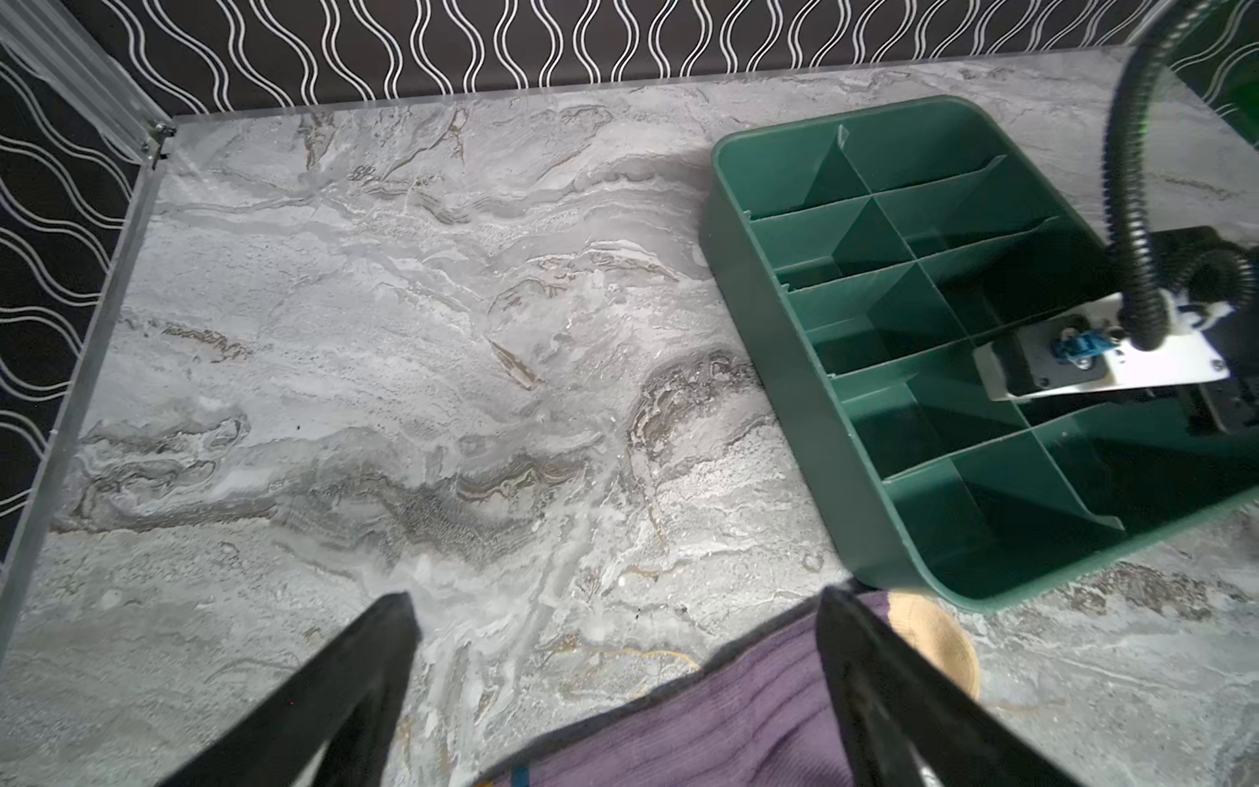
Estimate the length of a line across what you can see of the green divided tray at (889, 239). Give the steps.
Physical size ~ 29.6 cm
Opposite edges: (875, 108), (1083, 572)
Size in pixels = sqrt((1083 - 875)**2 + (572 - 108)**2) = 508 px
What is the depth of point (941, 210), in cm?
36.0
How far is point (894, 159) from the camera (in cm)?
36.1
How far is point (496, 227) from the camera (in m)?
0.386
